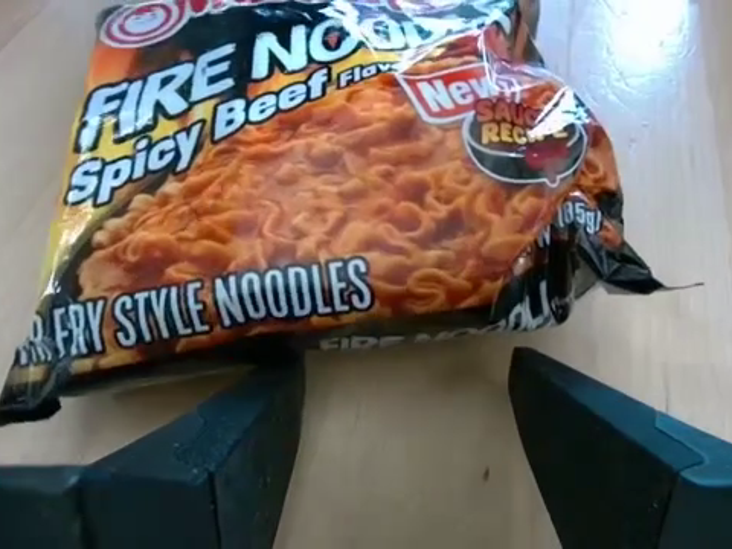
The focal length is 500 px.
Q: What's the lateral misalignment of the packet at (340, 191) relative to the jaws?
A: It's 1.3 cm left.
